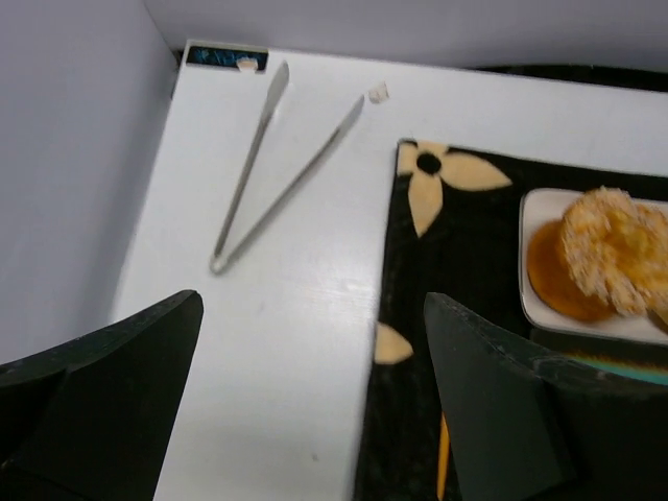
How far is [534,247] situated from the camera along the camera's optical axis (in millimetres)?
431

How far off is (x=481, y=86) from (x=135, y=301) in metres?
0.503

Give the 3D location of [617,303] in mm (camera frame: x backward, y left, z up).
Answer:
(-353, -254, -42)

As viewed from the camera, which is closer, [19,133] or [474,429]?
[474,429]

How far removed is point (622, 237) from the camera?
1.233ft

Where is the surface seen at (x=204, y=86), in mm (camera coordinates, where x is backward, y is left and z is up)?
(-537, 161, 222)

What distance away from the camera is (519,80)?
522 mm

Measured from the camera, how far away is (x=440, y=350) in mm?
128

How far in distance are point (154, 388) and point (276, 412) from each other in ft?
1.156

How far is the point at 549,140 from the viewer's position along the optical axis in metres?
0.501

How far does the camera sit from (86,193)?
1.478 ft

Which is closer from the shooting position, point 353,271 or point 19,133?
point 19,133

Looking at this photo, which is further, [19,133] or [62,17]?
[62,17]

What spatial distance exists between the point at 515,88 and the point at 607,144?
0.433 feet

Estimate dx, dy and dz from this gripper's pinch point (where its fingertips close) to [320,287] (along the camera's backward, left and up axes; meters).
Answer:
(-0.319, 0.001, -0.021)

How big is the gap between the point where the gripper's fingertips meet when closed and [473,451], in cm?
7.2

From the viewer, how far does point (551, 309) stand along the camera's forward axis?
1.370ft

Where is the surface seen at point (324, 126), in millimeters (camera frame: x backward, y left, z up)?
(-516, 3, 161)

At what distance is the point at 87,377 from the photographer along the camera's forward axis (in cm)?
8.1

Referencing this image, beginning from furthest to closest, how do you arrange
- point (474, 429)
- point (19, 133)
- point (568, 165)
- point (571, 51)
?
point (571, 51), point (568, 165), point (19, 133), point (474, 429)

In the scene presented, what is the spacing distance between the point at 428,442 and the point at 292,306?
200mm

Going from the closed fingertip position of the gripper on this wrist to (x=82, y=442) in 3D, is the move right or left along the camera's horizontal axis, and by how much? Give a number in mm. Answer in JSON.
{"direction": "left", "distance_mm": 43}

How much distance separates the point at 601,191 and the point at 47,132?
52.6 centimetres

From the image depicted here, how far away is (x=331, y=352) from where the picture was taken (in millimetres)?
451

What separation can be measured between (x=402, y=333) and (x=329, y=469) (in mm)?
160

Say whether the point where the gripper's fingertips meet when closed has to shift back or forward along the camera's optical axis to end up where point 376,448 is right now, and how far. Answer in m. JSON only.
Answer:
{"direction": "forward", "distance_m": 0.254}

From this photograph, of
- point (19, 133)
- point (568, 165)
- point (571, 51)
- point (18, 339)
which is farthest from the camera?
point (571, 51)
